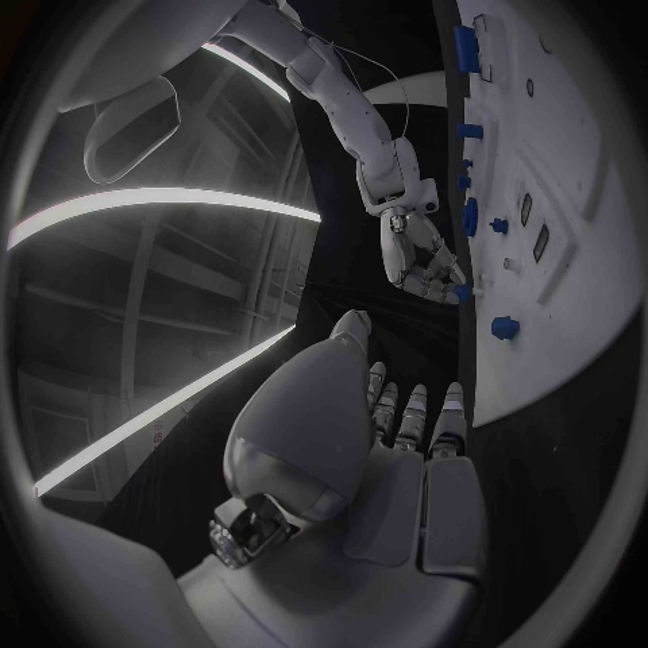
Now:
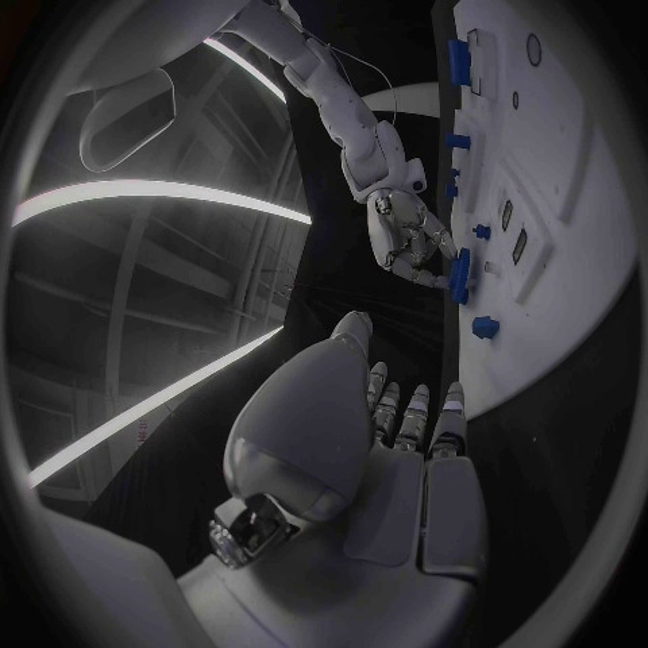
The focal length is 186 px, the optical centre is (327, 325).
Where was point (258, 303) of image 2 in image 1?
[270, 302]
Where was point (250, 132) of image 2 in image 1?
[256, 134]
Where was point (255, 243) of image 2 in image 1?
[266, 243]
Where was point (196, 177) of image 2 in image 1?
[204, 181]
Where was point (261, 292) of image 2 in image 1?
[272, 292]
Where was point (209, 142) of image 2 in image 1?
[216, 146]
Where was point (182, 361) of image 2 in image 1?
[196, 362]
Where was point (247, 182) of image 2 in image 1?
[255, 184]
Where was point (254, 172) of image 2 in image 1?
[262, 172]
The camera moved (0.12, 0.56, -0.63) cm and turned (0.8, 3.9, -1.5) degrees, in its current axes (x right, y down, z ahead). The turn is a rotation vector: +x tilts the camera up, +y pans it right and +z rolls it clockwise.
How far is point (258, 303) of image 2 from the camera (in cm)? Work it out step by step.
Match in image 1: (270, 302)
Lens distortion: small
Without the rotation = (270, 302) rotated by (-0.8, -3.9, 1.5) degrees = (257, 302)
Shift in x = 257 − 258 = -1 px, too small to triangulate
Depth by eye ≈ 219.8 cm
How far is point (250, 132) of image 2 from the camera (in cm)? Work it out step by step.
Match in image 1: (256, 134)
Lens distortion: too large to triangulate
Depth by eye ≈ 178.0 cm
